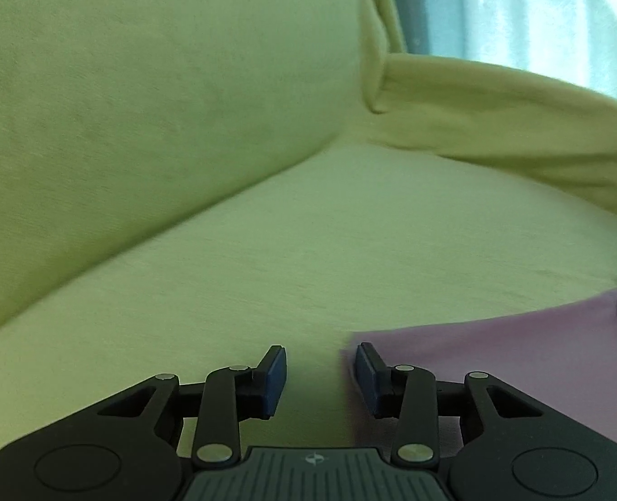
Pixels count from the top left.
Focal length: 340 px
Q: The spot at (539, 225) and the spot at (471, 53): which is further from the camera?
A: The spot at (471, 53).
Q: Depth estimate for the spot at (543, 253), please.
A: About 26.2 cm.
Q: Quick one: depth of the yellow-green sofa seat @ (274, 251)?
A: About 27.6 cm.
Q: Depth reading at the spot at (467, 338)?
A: About 16.7 cm.
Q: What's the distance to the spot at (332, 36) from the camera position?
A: About 42.5 cm.
